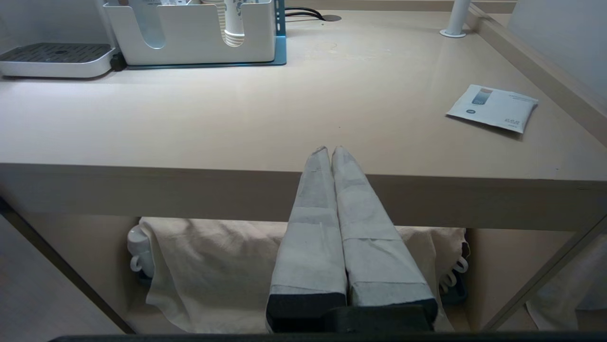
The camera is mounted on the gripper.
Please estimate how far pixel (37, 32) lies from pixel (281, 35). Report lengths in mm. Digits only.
470
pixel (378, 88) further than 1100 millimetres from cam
no
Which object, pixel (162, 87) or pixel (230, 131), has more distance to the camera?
pixel (162, 87)
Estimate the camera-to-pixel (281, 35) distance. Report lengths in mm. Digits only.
682
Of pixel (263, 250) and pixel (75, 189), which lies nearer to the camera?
pixel (75, 189)
